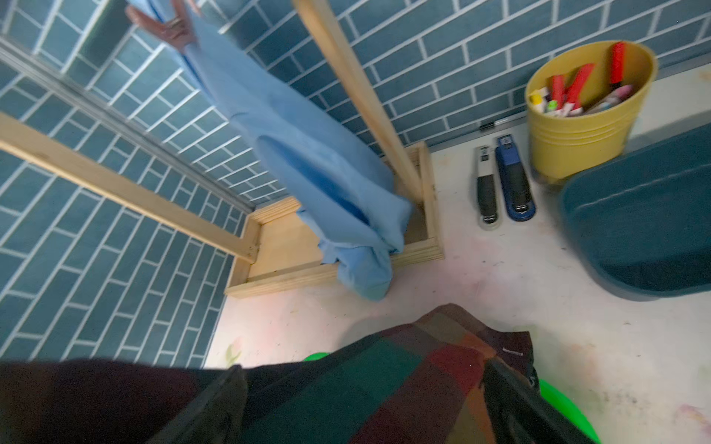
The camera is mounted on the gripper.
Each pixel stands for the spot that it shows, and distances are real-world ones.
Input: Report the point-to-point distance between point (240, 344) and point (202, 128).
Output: 518 mm.
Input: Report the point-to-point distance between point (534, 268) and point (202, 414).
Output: 434 mm.
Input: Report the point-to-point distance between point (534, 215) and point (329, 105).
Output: 442 mm.
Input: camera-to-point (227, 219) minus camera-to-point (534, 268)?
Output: 468 mm.
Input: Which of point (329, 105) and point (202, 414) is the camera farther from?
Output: Point (329, 105).
